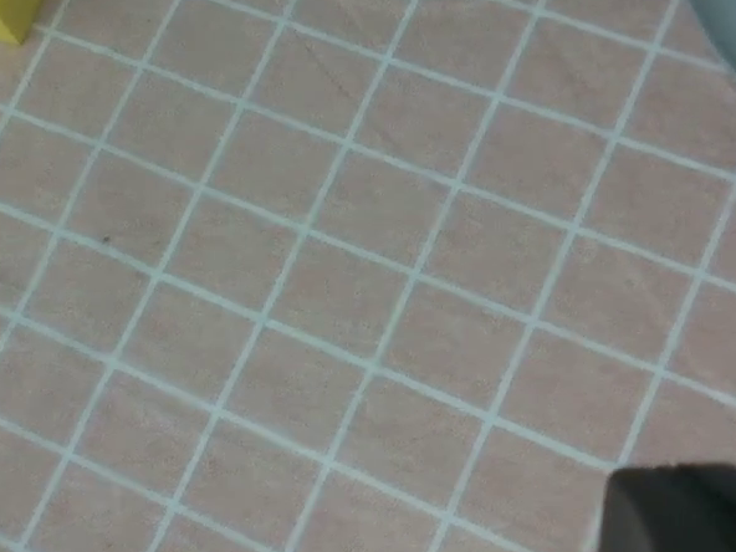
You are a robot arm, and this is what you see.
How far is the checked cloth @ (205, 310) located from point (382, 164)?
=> 9.3cm
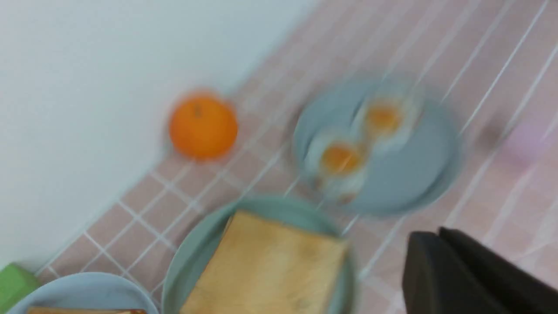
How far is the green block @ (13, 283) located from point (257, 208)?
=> 24.6cm
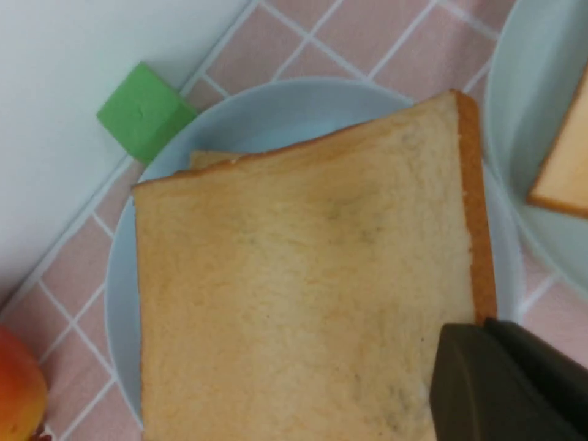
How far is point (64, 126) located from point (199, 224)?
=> 14.1cm
